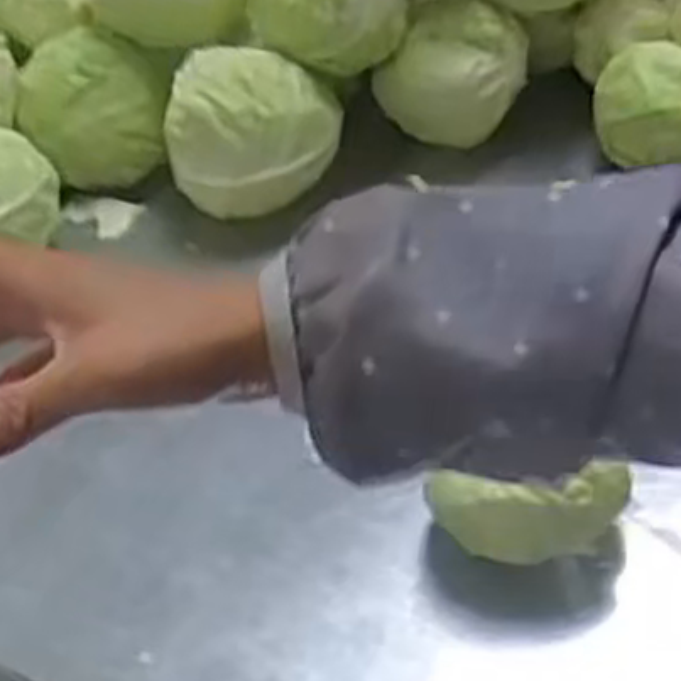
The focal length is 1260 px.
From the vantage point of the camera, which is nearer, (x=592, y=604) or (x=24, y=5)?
(x=592, y=604)

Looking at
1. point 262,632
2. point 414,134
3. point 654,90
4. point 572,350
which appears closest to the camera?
point 572,350

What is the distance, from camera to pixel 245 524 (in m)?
0.763

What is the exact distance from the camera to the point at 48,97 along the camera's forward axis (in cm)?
96.1

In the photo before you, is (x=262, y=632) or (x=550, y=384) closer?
(x=550, y=384)

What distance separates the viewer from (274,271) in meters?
0.424

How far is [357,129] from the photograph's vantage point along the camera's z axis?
99.6 centimetres

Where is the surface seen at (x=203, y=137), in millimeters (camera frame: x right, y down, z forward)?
(-97, -144, 900)

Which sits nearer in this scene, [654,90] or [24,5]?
[654,90]

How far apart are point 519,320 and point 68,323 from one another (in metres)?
0.147

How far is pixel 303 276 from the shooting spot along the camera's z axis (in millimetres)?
408

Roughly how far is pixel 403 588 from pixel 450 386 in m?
0.333

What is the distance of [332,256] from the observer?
0.405 m

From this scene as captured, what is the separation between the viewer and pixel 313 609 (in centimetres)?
70.3

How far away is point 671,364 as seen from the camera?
391 millimetres

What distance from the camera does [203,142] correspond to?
0.901m

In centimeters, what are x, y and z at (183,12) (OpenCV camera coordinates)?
(-12.2, -25.5, 98.9)

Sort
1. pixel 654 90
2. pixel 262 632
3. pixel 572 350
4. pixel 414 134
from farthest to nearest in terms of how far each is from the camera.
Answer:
pixel 414 134 > pixel 654 90 > pixel 262 632 > pixel 572 350

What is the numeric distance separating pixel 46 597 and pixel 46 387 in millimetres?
373

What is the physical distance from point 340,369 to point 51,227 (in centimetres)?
58.9

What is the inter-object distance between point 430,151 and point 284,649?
47.0cm

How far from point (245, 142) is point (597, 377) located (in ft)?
1.788

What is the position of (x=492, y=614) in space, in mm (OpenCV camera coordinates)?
(86, 154, 706)
